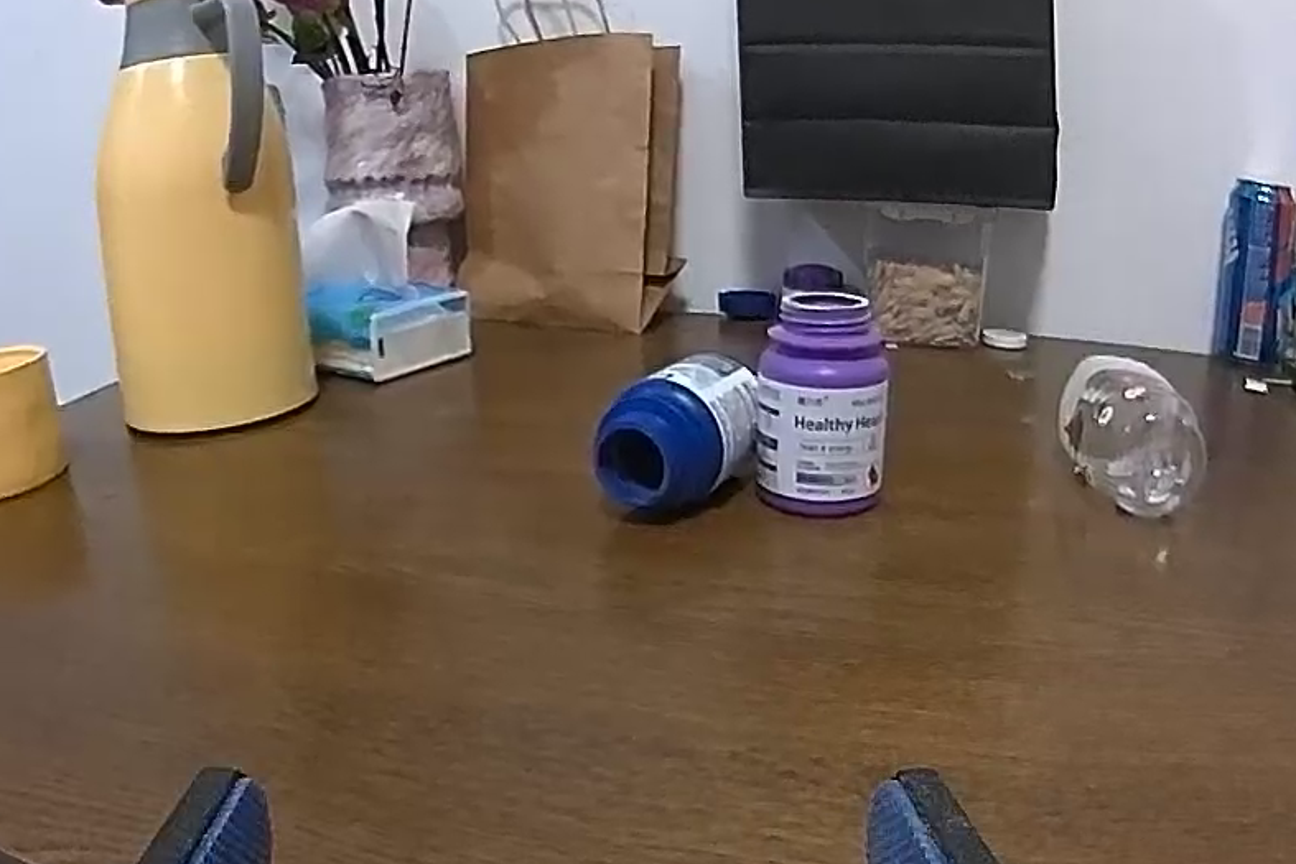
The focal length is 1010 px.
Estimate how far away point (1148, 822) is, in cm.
25.5
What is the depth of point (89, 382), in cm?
124.7
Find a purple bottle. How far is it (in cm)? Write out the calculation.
Pixel: (827, 361)
Endpoints: (813, 515), (830, 292)
Span in pixels = sqrt((830 - 813)**2 + (515 - 292)**2) = 224 px
True span ~ 10.5 cm
Depth = focal length * true span / span in pixels = 1010 * 10.5 / 224 = 47.3 cm
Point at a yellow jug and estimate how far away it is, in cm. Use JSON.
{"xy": [195, 152], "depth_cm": 56.6}
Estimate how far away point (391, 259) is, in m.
0.738
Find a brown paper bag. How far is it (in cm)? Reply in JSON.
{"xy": [570, 122], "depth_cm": 84.7}
